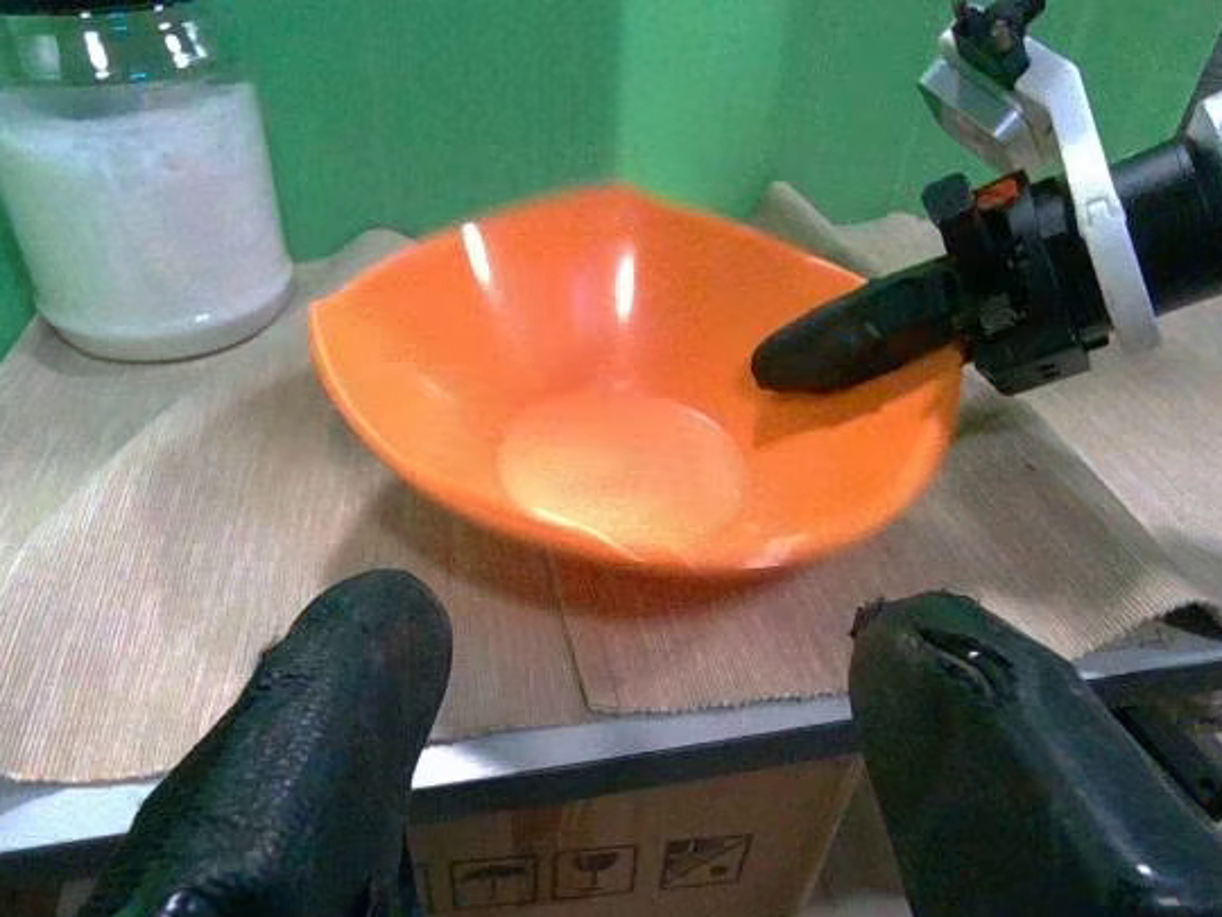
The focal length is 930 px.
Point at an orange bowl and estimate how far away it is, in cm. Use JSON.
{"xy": [544, 361], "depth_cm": 35.4}
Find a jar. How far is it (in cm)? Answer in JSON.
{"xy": [112, 107], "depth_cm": 33.3}
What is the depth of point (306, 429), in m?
0.345
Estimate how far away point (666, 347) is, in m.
0.357
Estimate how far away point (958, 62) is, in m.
0.266
